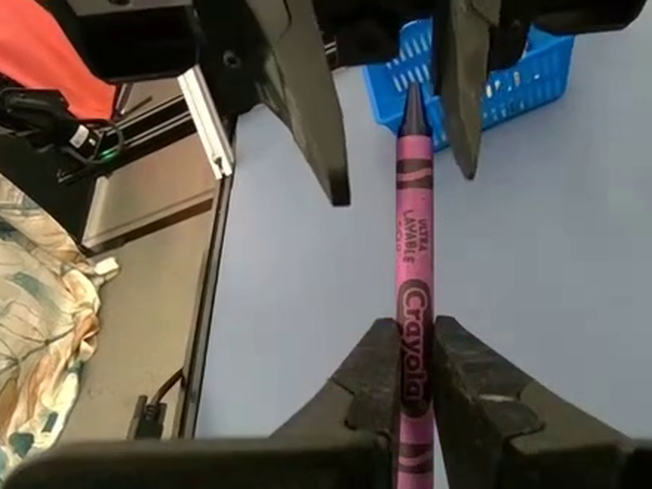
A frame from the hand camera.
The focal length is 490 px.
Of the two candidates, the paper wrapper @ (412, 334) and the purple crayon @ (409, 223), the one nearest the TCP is the paper wrapper.
